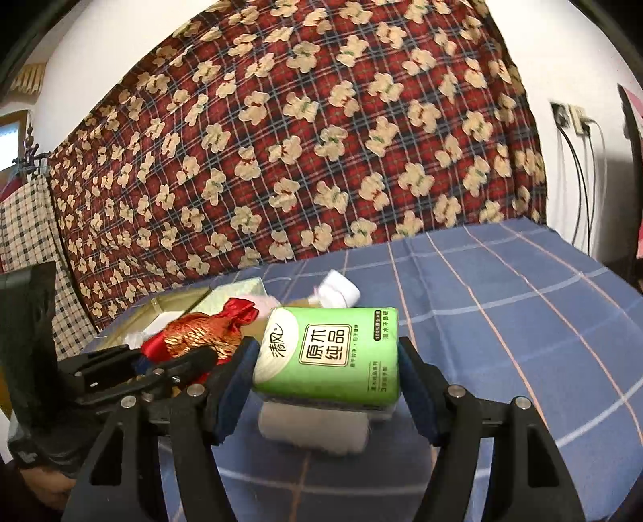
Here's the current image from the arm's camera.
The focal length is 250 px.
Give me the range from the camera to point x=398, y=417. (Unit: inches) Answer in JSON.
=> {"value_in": 6.3}
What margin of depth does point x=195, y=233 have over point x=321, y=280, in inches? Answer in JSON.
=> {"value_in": 5.1}
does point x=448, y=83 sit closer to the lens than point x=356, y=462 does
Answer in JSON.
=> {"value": false}
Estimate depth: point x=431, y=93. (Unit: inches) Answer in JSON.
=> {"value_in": 14.4}
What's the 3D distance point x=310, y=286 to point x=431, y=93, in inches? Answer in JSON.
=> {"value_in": 18.2}
